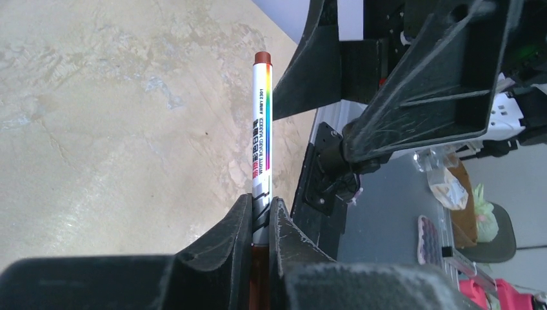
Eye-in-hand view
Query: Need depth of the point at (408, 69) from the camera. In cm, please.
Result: It's roughly 13.1 centimetres from the lens.
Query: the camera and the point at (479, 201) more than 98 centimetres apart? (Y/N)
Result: Y
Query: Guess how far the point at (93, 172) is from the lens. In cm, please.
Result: Close to 30.5 centimetres.
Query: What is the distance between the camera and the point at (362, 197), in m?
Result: 0.602 metres or so.
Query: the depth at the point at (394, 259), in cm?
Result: I'd estimate 59.7 centimetres.
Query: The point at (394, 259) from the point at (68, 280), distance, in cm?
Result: roughly 66.2 centimetres
